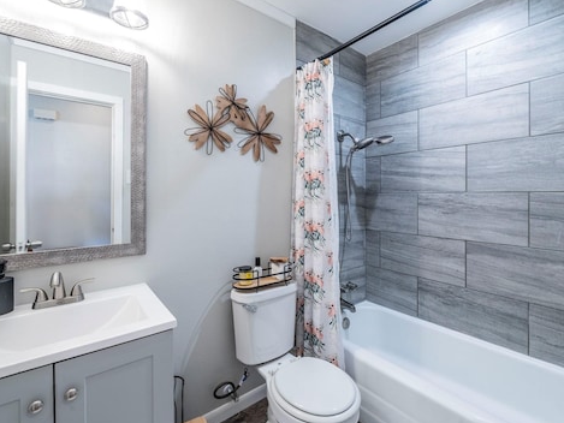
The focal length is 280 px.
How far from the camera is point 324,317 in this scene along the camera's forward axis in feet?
5.61

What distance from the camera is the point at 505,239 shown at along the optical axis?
1682 mm

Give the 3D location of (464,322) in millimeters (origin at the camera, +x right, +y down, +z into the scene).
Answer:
(1235, 747, 1880)

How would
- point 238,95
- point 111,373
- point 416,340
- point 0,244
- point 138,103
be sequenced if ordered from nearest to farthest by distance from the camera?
point 111,373, point 0,244, point 138,103, point 238,95, point 416,340

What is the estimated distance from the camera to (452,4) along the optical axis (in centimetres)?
177

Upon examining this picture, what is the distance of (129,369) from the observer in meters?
0.94

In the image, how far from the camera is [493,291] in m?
1.74

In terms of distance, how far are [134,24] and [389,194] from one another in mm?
1983

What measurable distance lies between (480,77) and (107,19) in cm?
215

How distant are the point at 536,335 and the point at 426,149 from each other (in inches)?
51.4

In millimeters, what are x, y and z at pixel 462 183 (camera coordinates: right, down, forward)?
(1213, -193, 1849)

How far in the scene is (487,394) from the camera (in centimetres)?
172

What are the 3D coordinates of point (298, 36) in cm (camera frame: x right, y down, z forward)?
(12, -126, 197)

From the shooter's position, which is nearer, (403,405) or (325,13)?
(403,405)

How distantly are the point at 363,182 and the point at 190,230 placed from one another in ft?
5.06

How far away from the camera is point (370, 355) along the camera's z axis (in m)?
1.66

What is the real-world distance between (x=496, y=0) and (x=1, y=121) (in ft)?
8.78

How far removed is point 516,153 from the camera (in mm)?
1620

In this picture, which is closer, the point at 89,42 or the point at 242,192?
the point at 89,42

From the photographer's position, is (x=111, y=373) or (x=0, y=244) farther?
(x=0, y=244)

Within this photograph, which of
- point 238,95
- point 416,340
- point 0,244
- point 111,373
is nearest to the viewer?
point 111,373

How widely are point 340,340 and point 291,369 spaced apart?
0.39 metres

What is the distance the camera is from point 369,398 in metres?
1.62
